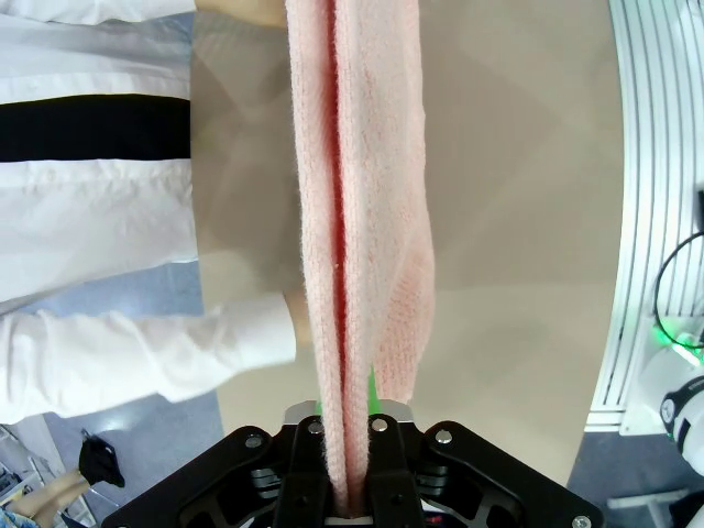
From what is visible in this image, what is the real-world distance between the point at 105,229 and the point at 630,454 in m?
1.974

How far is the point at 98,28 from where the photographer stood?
356 millimetres

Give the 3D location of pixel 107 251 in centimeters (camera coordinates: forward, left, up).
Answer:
(45.4, 31.8, 2.5)

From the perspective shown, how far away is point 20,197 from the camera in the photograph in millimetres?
310

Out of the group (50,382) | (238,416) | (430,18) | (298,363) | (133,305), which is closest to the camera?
(50,382)

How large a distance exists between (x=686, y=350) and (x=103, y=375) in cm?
83.8

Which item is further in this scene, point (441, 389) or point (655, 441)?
point (655, 441)

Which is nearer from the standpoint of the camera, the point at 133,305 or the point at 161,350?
the point at 161,350

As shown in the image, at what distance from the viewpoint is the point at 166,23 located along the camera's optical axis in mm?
471

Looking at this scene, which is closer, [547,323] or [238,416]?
[547,323]

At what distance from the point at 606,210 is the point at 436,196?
219mm

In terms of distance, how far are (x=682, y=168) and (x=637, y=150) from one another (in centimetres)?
9.7

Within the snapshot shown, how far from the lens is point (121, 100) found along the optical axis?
0.401 m

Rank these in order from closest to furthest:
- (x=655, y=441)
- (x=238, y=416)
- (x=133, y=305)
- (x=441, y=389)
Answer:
(x=441, y=389)
(x=238, y=416)
(x=655, y=441)
(x=133, y=305)

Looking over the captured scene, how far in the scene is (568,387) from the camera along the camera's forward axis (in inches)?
18.84

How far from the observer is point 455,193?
1.526 ft

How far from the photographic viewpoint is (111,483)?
2.142 meters

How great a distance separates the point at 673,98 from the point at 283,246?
26.57 inches

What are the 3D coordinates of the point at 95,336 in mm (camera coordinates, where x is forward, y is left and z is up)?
(364, 275, -70)

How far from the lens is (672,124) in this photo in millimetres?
464

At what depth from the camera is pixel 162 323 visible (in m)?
0.397

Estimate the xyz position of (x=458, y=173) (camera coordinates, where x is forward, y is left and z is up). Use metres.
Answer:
(0.459, -0.129, 0.117)

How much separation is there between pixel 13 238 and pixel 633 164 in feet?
2.750
